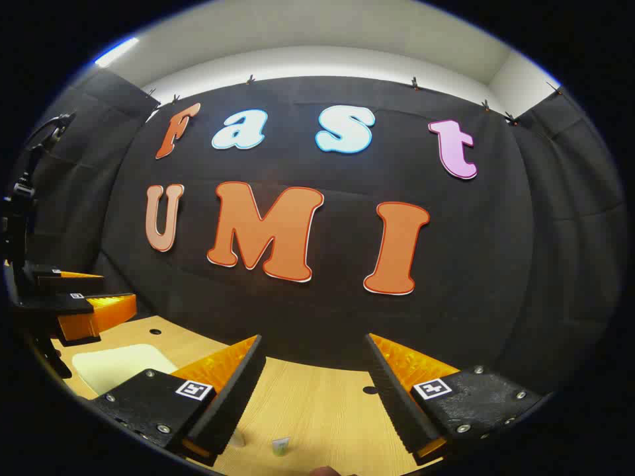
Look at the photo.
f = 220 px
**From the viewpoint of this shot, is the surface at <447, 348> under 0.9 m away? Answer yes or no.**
yes

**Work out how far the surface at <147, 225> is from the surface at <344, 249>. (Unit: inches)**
32.8 in

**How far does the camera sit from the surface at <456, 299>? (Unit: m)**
0.541 m

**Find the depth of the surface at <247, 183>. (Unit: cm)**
64.3 cm

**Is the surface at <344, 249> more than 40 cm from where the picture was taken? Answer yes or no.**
yes

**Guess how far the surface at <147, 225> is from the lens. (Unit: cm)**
71.4 cm

